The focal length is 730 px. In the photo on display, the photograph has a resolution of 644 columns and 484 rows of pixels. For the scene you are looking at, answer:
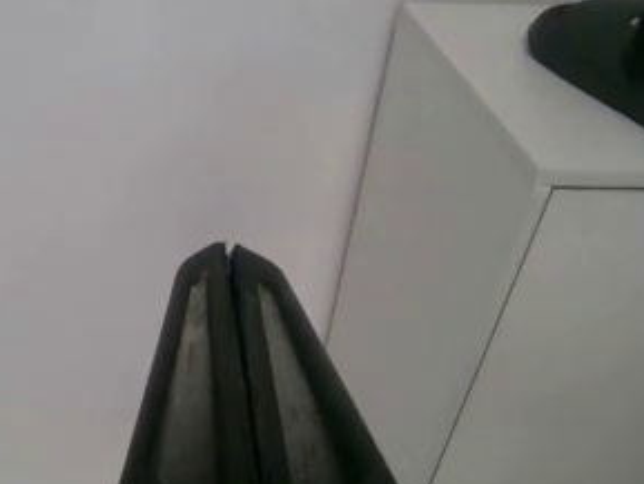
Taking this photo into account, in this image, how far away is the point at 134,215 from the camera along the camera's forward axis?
67.7cm

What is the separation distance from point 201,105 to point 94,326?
274mm

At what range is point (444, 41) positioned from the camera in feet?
1.762

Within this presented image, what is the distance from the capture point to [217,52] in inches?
23.92

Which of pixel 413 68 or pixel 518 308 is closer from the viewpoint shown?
pixel 518 308

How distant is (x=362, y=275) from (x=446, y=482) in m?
0.215

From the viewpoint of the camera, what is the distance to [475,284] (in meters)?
0.467

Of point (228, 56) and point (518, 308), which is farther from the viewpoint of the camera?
point (228, 56)

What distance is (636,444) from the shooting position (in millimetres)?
543

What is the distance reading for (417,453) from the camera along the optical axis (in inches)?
21.68

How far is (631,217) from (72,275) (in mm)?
498

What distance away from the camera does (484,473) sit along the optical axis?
1.752 ft

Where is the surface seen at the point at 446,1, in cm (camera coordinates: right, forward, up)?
(9.2, 62.2, 18.7)

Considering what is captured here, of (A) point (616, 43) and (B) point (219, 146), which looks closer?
(A) point (616, 43)

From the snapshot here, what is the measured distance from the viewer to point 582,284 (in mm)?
434

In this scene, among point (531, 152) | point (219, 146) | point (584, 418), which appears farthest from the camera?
point (219, 146)

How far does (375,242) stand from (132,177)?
22.3 cm

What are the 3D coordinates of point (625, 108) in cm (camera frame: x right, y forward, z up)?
(16.4, 45.6, 7.3)

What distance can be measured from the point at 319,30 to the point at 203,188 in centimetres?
17.0

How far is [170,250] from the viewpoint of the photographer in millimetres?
705

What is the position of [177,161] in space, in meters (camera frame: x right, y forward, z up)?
(-0.131, 0.653, 0.072)

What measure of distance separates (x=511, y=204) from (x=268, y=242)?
33.2 centimetres

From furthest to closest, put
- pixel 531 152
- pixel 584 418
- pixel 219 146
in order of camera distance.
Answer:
pixel 219 146
pixel 584 418
pixel 531 152
